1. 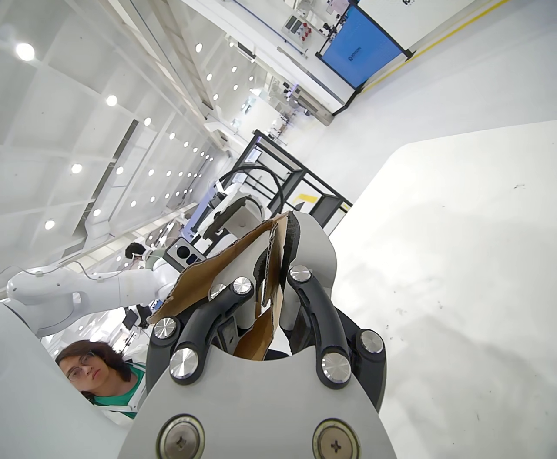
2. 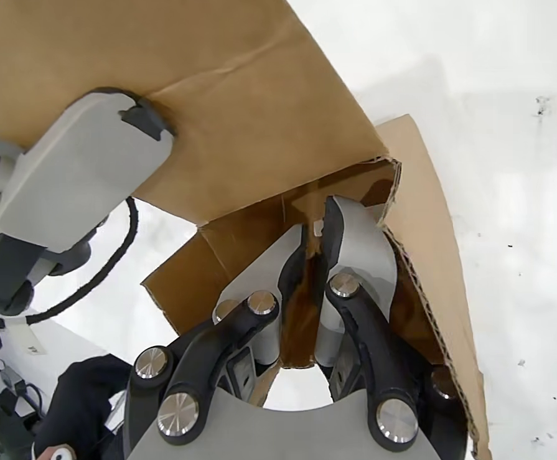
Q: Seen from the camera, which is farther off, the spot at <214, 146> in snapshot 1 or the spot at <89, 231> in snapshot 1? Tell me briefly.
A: The farther one is the spot at <214, 146> in snapshot 1.
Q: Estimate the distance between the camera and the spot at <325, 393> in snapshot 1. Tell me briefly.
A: Roughly 0.06m.
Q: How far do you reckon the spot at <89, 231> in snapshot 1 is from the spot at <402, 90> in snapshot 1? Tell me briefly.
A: Looks like 6.35m.
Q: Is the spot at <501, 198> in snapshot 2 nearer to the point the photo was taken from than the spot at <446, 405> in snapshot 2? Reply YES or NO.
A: NO
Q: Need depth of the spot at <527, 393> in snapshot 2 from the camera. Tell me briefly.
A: Roughly 0.16m.
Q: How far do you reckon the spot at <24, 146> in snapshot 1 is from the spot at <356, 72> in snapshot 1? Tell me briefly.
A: Approximately 5.06m.
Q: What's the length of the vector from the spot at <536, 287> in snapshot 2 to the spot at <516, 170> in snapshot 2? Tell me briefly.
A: Estimated: 0.06m.
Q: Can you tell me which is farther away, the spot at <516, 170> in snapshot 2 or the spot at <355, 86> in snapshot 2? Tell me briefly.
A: The more distant is the spot at <355, 86> in snapshot 2.
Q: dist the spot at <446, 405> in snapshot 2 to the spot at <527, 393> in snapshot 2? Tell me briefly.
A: I get 0.15m.
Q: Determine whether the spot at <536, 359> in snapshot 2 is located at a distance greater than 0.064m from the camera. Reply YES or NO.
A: YES
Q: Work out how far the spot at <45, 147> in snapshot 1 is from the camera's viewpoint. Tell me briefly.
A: 2.96m or so.
